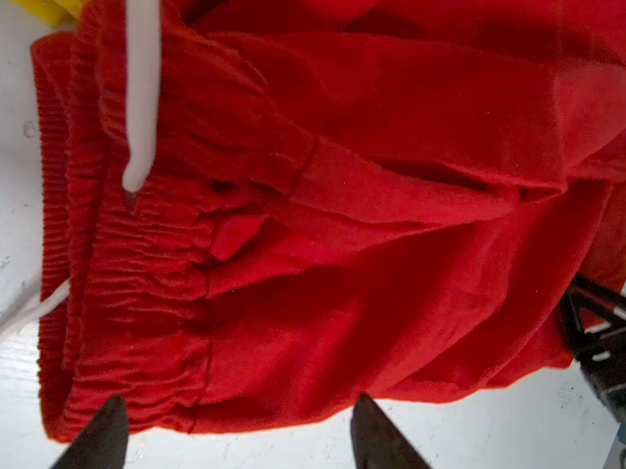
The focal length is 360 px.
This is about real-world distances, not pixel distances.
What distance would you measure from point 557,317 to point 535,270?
0.068 metres

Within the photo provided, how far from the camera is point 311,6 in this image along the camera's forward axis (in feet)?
0.526

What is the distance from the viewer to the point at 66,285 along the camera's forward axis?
11.4 cm

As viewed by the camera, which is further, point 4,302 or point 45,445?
point 45,445

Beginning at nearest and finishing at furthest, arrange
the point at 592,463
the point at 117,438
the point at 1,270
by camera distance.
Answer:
the point at 117,438 < the point at 1,270 < the point at 592,463

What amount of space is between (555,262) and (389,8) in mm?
235

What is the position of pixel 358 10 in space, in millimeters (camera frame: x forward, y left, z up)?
(181, -22, 106)

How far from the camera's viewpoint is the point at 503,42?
261 millimetres

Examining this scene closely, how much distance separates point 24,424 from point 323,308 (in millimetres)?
144

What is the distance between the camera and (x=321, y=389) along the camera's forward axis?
184 millimetres

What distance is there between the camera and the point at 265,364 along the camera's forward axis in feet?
0.517

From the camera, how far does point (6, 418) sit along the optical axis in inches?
5.30

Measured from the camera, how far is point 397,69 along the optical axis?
0.176m

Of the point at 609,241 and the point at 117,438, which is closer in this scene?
the point at 117,438

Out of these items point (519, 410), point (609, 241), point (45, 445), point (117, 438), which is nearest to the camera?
point (117, 438)

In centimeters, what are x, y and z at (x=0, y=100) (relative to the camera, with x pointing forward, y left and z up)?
(10.7, 11.4, 4.6)

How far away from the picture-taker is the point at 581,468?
61.2 cm

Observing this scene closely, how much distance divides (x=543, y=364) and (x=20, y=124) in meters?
0.416

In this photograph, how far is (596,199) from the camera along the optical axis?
35.1cm

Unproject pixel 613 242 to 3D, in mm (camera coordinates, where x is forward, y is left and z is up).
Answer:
(405, -273, -4)

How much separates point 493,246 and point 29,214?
0.892ft

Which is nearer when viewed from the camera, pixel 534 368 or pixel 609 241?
pixel 534 368

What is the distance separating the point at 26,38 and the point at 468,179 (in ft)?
0.666
